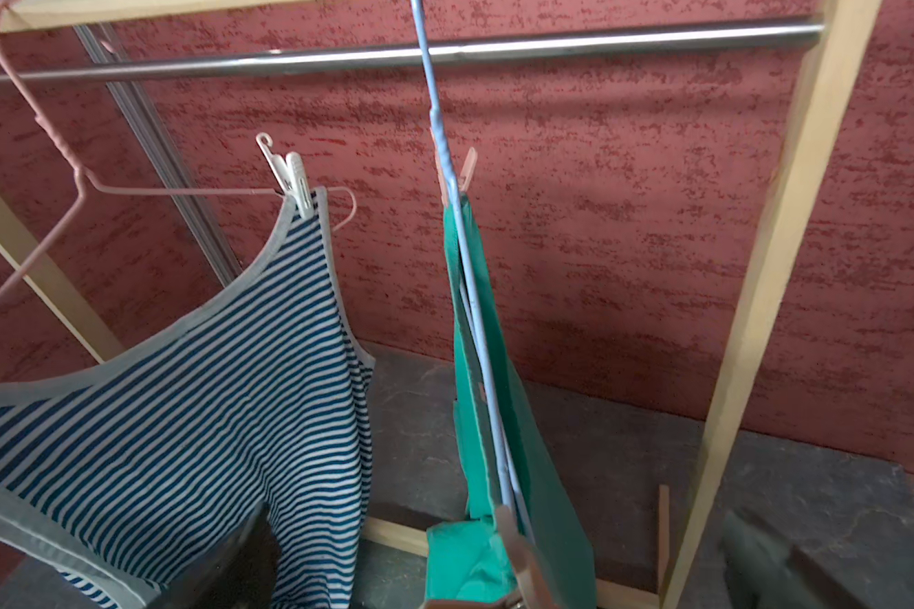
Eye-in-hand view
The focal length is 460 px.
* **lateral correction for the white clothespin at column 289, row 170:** left
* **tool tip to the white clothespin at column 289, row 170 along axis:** 13.5 inches
